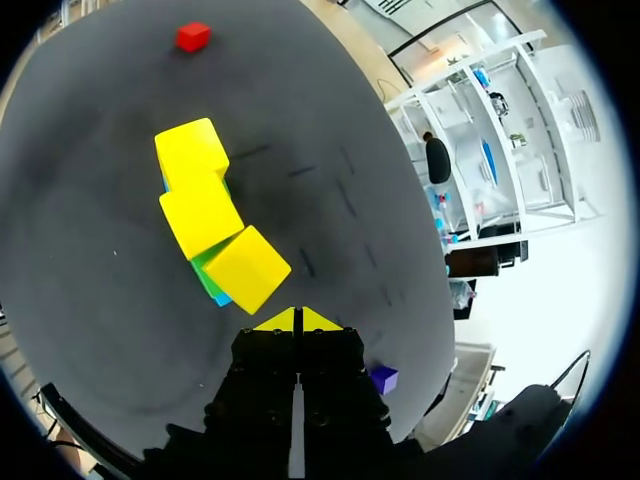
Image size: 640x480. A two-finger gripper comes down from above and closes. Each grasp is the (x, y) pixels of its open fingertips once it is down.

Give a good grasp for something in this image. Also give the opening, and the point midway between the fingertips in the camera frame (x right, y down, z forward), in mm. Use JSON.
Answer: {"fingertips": [[161, 250], [238, 206]], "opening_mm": 53, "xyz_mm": [-59, -3, 108]}

